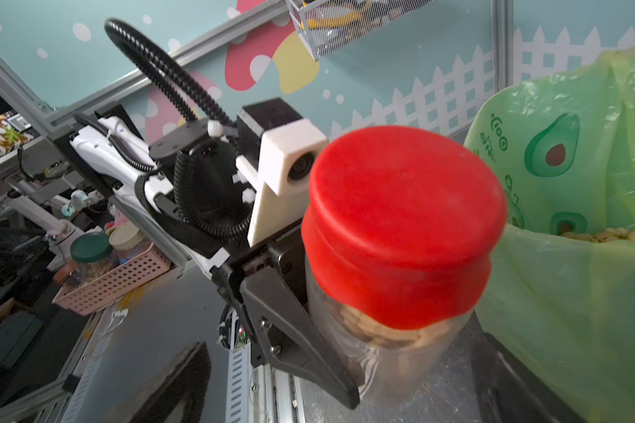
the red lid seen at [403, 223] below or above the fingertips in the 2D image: above
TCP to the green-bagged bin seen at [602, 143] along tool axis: 21 cm
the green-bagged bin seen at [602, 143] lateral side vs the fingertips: right
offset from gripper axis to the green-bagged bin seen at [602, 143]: 26 cm to the right, then 2 cm up
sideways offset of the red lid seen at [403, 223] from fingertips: 2 cm to the right
